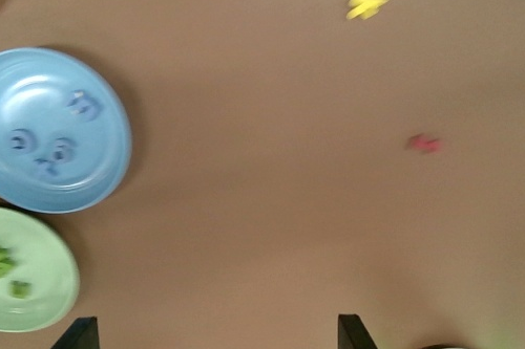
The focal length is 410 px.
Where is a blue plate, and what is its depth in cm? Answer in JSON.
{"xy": [43, 130], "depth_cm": 48.7}
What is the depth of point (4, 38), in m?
0.451
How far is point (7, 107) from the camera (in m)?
0.476
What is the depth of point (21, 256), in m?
0.549
